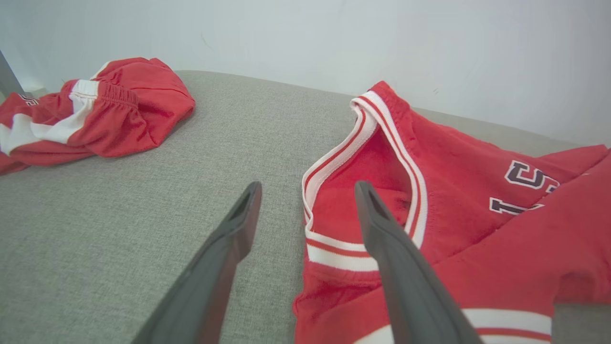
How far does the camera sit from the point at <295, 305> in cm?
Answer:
About 13.6 centimetres.
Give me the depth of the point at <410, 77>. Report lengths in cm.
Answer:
About 56.5 centimetres.
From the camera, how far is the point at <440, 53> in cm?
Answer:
About 52.7 centimetres.
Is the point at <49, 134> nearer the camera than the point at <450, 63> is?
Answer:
Yes.
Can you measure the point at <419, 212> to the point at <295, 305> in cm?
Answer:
About 11.9 centimetres.
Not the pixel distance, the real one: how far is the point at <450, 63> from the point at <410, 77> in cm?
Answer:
About 9.3 centimetres.
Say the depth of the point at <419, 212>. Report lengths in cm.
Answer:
About 18.5 centimetres.
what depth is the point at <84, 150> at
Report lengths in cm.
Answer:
About 20.7 centimetres.
